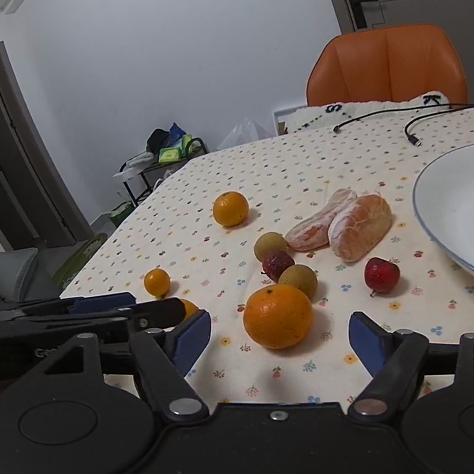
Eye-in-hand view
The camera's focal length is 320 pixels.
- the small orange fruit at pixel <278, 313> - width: 4.3 centimeters
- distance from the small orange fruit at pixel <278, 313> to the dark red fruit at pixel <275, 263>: 6.1 centimeters
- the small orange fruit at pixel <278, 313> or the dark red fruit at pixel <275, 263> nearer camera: the small orange fruit
